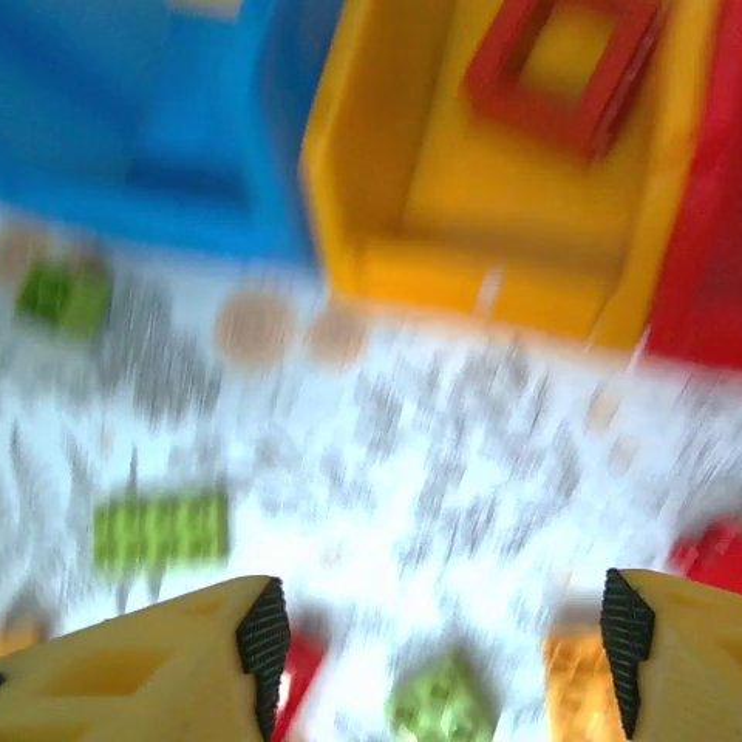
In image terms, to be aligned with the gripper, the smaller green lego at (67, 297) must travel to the right.
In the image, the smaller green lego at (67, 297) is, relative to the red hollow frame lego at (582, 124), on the left.
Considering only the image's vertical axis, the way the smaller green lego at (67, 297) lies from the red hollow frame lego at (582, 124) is down.
